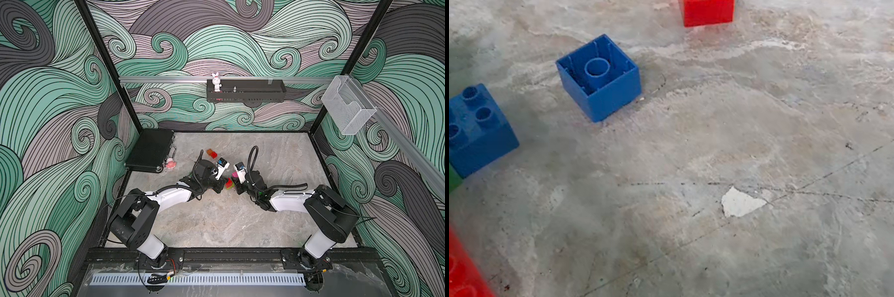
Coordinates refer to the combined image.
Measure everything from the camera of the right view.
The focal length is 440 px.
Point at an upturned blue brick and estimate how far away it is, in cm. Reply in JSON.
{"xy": [597, 79], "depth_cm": 23.0}
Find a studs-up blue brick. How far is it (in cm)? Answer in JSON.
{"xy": [471, 130], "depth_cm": 21.2}
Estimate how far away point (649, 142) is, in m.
0.23
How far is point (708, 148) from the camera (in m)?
0.23
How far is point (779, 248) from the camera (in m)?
0.20
